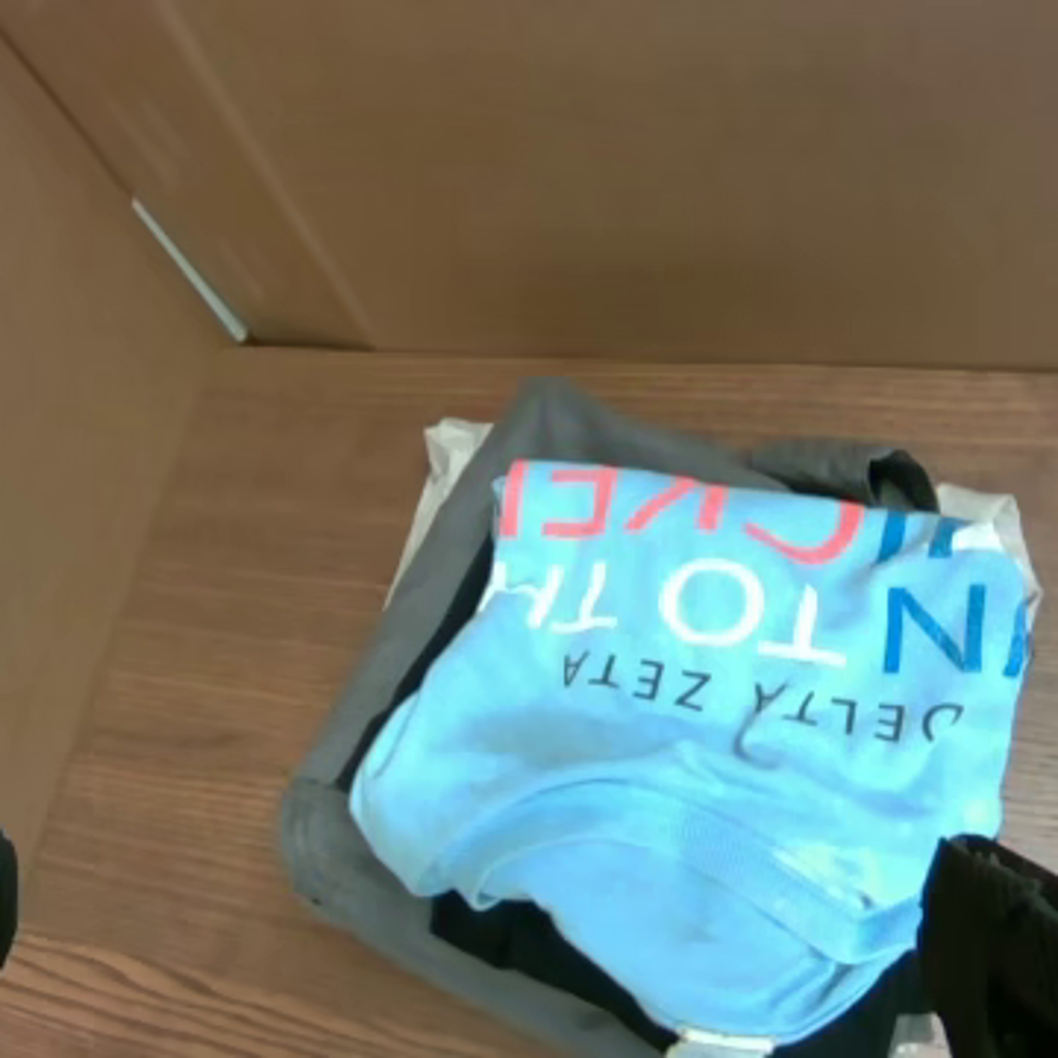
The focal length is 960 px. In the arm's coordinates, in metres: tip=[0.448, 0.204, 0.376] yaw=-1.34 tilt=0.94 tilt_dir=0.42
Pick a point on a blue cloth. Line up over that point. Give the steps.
Blue cloth: at (689, 750)
Spot straight below the gripper: (644, 965)
Gap right in the image ≈ 0.019 m
Gap up in the image ≈ 0.068 m
Image right, in the arm's axes = (cos(yaw), sin(yaw)) = (cos(-1.34), sin(-1.34)) = (0.229, -0.973)
Image up, in the arm's axes = (-sin(yaw), cos(yaw)) = (0.973, 0.229)
Move = gap right × image right + gap up × image up = 0.019 × (0.229, -0.973) + 0.068 × (0.973, 0.229) = (0.071, -0.003) m
Target = tip + move = (0.448, 0.204) + (0.071, -0.003) = (0.519, 0.201) m
Length of the move = √(0.071² + (-0.003)²) = 0.071 m
Already lined up (within 0.02 m)? 0.071 ≥ 0.02, so no
